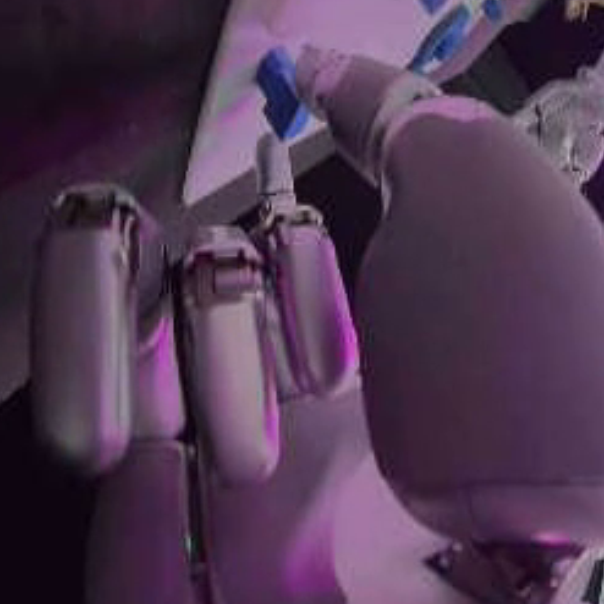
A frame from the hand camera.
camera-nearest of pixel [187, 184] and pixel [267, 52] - Pixel [267, 52].
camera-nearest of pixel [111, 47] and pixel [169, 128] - Pixel [111, 47].
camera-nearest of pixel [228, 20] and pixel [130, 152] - Pixel [228, 20].
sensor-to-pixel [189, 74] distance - 10.8 centimeters.
